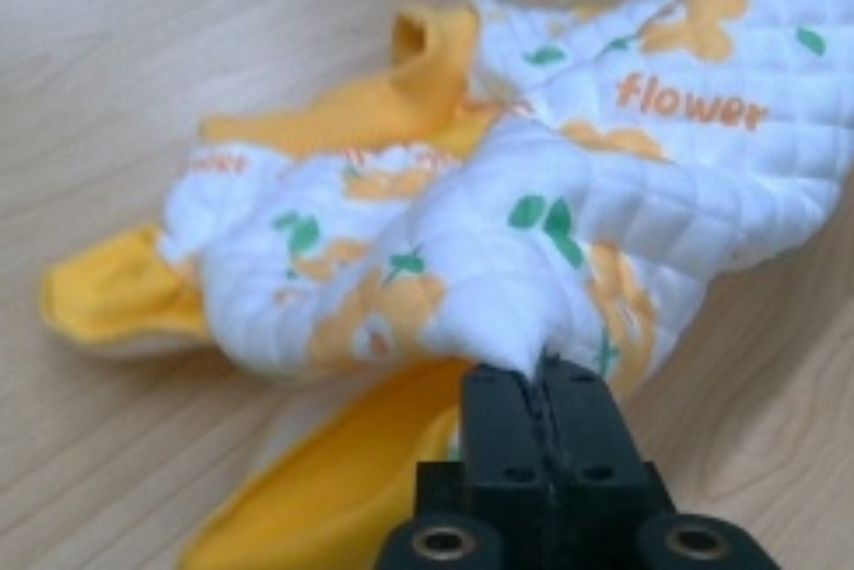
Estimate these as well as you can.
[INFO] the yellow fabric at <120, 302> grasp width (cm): 3.9
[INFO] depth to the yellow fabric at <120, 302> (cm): 19.1
